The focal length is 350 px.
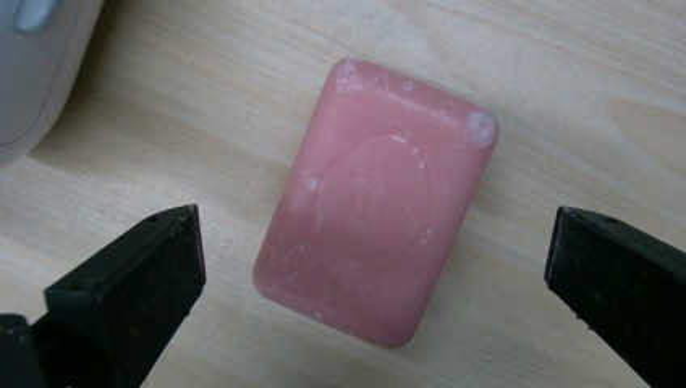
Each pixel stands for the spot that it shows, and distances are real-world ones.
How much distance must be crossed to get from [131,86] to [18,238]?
0.076 metres

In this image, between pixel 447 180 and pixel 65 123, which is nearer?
pixel 447 180

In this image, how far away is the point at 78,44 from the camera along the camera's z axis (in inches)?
4.12

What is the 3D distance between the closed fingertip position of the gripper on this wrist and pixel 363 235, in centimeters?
1.4

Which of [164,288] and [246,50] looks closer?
[164,288]

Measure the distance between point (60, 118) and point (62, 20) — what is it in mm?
50

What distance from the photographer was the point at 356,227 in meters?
0.100

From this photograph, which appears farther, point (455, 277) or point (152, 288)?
point (455, 277)

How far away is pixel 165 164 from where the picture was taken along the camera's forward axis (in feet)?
0.433

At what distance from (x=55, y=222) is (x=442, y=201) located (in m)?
0.145

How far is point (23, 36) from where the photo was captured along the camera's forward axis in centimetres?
9.3

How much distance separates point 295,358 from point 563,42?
0.150 m

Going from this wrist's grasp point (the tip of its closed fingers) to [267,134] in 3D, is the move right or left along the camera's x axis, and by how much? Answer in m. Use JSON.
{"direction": "left", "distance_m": 0.036}

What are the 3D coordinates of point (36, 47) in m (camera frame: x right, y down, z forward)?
(-0.084, -0.040, 0.096)

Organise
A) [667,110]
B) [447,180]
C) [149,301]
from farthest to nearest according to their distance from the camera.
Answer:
[667,110]
[447,180]
[149,301]

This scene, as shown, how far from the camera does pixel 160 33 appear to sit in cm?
12.9

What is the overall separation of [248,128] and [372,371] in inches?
4.03

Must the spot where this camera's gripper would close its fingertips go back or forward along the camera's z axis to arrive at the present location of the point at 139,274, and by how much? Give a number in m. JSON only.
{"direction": "back", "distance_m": 0.048}

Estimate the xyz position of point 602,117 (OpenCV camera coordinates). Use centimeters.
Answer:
(9.2, -2.7, 12.3)

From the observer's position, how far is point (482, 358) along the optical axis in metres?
0.130

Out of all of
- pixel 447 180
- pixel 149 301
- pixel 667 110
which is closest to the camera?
pixel 149 301

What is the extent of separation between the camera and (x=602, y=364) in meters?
0.128

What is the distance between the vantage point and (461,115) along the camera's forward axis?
0.097m

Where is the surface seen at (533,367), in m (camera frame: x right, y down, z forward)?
(0.071, 0.065, 0.129)

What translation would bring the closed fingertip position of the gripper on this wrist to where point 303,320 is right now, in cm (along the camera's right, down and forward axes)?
(-2.4, 4.2, 2.1)

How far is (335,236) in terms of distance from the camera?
100 millimetres
